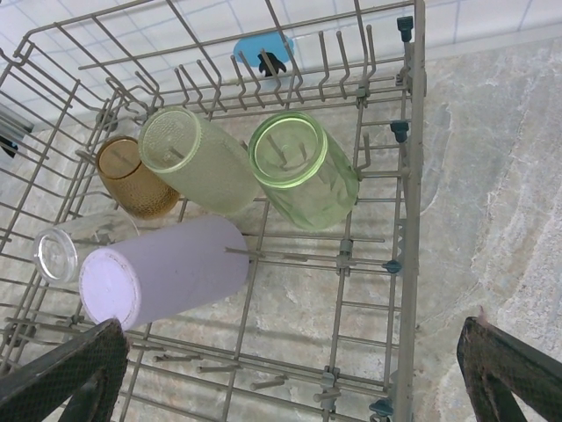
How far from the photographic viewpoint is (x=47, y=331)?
1.467 ft

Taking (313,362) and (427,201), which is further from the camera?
(427,201)

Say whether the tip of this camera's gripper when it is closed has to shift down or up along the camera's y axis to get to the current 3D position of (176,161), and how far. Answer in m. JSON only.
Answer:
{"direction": "up", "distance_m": 0.076}

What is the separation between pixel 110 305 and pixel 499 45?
473 mm

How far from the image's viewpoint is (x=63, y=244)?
0.329m

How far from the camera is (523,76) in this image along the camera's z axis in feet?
1.181

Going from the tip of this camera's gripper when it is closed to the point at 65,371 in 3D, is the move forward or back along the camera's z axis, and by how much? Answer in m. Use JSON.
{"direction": "back", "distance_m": 0.024}

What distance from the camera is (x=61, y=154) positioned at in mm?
558

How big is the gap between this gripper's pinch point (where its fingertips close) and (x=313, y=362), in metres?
0.249

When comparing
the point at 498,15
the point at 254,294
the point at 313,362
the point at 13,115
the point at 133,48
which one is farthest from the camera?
the point at 13,115

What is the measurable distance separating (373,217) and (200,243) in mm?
177

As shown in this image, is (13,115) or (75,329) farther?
(13,115)

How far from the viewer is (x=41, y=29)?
1.581 ft

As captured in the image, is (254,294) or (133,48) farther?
(133,48)

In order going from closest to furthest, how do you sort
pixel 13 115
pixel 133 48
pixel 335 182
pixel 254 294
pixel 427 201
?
pixel 335 182 → pixel 427 201 → pixel 254 294 → pixel 133 48 → pixel 13 115

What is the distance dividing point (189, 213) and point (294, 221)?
0.610ft

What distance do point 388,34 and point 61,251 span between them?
439mm

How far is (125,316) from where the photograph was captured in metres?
0.234

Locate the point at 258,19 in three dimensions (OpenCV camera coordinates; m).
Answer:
(-0.033, -0.246, 0.438)

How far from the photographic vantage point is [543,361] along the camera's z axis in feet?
0.219

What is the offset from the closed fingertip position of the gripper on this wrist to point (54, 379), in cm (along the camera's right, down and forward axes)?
(-4.8, -0.1, -2.7)

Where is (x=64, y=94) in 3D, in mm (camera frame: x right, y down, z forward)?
(-402, -214, 621)

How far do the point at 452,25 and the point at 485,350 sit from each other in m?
0.447

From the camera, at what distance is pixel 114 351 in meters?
0.090

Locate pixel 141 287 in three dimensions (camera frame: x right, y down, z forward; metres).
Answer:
(-0.097, 0.052, 0.233)

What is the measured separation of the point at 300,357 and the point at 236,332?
0.074 m

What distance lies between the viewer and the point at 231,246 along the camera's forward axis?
319mm
